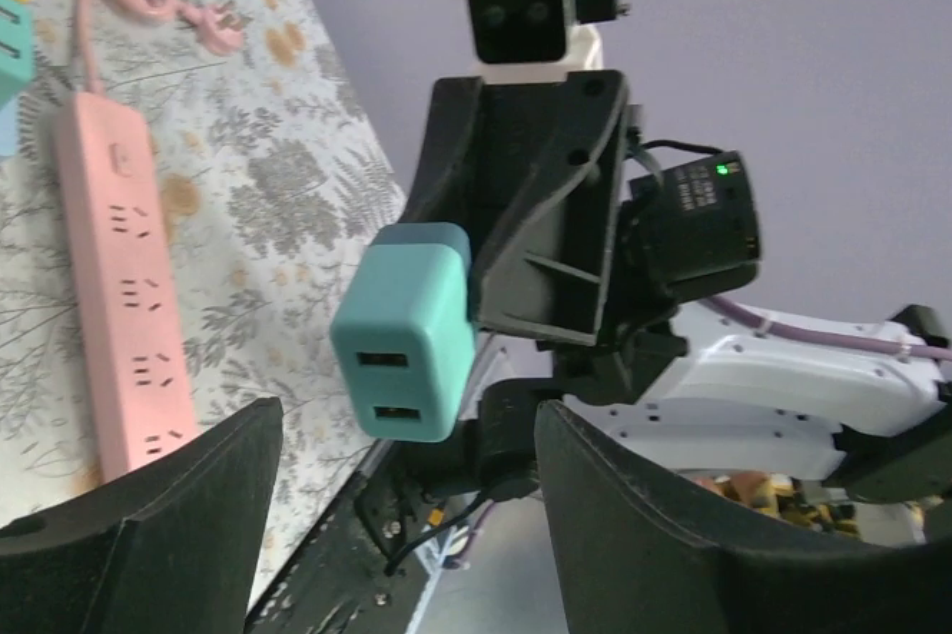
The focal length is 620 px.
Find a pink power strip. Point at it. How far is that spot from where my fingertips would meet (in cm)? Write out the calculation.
Where the fingertips would meet: at (409, 409), depth ≈ 14.9 cm
Pink power strip: at (143, 410), depth ≈ 31.4 cm
Forward = object depth - fingertip depth = 31.4 - 14.9 = 16.5 cm
Right of the fingertips ≈ -13.9 cm
Down from the fingertips ≈ 2.2 cm
Distance = √(forward² + right² + down²) = √(16.5² + (-13.9)² + 2.2²) = 21.7 cm
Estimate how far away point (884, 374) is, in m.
0.375
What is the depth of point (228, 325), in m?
0.423
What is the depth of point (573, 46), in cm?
25.5
